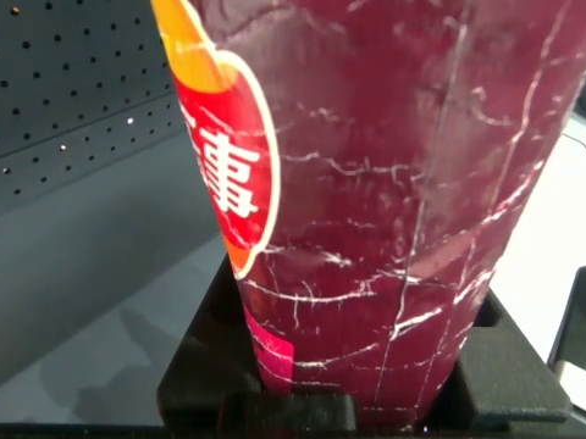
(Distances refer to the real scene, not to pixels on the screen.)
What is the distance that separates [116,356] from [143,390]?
0.108 feet

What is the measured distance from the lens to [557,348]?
0.396 metres

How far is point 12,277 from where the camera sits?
312 mm

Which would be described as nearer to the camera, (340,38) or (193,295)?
(340,38)

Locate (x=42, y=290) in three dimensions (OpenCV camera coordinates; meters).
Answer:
(-0.193, 0.055, 0.310)

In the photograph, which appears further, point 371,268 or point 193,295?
point 193,295

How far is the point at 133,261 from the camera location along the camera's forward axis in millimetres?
347

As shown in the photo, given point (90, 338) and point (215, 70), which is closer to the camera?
point (215, 70)

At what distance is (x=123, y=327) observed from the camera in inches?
11.96

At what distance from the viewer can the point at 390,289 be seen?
5.0 cm

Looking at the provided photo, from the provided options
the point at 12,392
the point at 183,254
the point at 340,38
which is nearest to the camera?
the point at 340,38

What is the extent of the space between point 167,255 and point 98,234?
0.210 ft

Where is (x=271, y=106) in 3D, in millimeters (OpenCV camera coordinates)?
(-2, -11, 38)

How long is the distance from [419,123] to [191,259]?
345 mm

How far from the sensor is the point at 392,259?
0.154 feet

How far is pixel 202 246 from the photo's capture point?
375 mm

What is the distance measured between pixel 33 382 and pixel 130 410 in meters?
0.065

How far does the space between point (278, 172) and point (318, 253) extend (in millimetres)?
11

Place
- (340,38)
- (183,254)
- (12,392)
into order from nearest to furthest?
(340,38)
(12,392)
(183,254)

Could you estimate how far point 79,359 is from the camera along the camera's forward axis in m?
0.280

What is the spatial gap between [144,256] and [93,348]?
0.089 m

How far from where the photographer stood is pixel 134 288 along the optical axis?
12.97 inches

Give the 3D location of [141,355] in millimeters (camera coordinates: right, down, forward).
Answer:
(-110, 99, 291)
